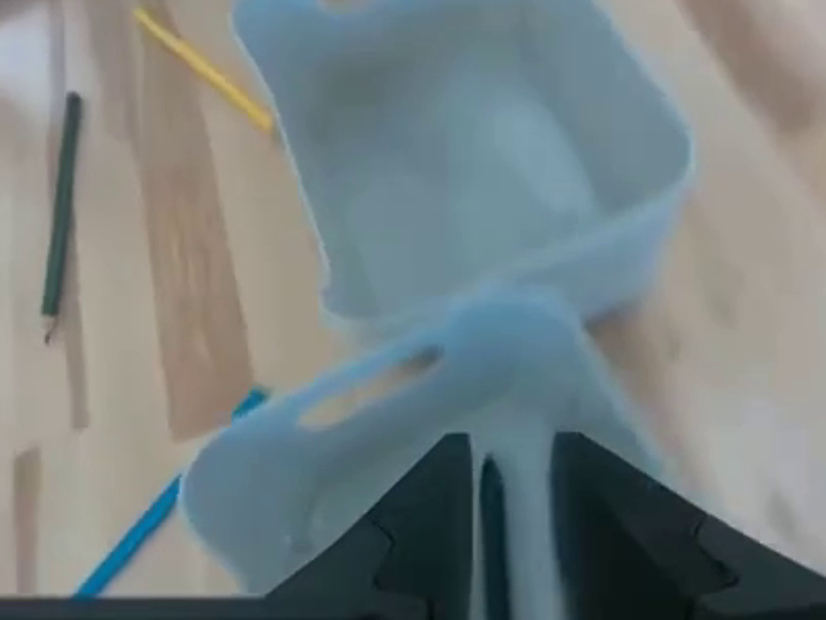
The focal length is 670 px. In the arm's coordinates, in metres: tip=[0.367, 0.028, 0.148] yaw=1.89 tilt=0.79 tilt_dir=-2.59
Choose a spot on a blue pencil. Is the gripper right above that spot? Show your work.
Blue pencil: at (160, 511)
Spot straight below the gripper: (575, 554)
Error right in the image ≈ -0.186 m
Error up in the image ≈ 0.021 m
Image right, in the arm's axes = (cos(yaw), sin(yaw)) = (cos(1.89), sin(1.89)) = (-0.314, 0.949)
Image up, in the arm's axes = (-sin(yaw), cos(yaw)) = (-0.949, -0.314)
Move = error right × image right + error up × image up = -0.186 × (-0.314, 0.949) + 0.021 × (-0.949, -0.314) = (0.038, -0.183) m
New position = tip + move = (0.367, 0.028) + (0.038, -0.183) = (0.405, -0.155) m
Distance to move = √(0.038² + (-0.183)²) = 0.187 m
Lined up (within 0.02 m)? 0.187 ≥ 0.02, so no
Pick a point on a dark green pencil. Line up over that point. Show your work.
Dark green pencil: at (62, 213)
Spot straight below the gripper: (575, 554)
Error right in the image ≈ -0.283 m
Error up in the image ≈ 0.197 m
Image right, in the arm's axes = (cos(yaw), sin(yaw)) = (cos(1.89), sin(1.89)) = (-0.314, 0.949)
Image up, in the arm's axes = (-sin(yaw), cos(yaw)) = (-0.949, -0.314)
Move = error right × image right + error up × image up = -0.283 × (-0.314, 0.949) + 0.197 × (-0.949, -0.314) = (-0.098, -0.330) m
New position = tip + move = (0.367, 0.028) + (-0.098, -0.330) = (0.269, -0.302) m
Distance to move = √((-0.098)² + (-0.330)²) = 0.344 m
Lined up already (within 0.02 m)? 0.344 ≥ 0.02, so no
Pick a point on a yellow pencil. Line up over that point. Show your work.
Yellow pencil: at (178, 46)
Spot straight below the gripper: (575, 554)
Error right in the image ≈ -0.223 m
Error up in the image ≈ 0.309 m
Image right, in the arm's axes = (cos(yaw), sin(yaw)) = (cos(1.89), sin(1.89)) = (-0.314, 0.949)
Image up, in the arm's axes = (-sin(yaw), cos(yaw)) = (-0.949, -0.314)
Move = error right × image right + error up × image up = -0.223 × (-0.314, 0.949) + 0.309 × (-0.949, -0.314) = (-0.223, -0.309) m
New position = tip + move = (0.367, 0.028) + (-0.223, -0.309) = (0.144, -0.281) m
Distance to move = √((-0.223)² + (-0.309)²) = 0.381 m
Lined up already (within 0.02 m)? 0.381 ≥ 0.02, so no
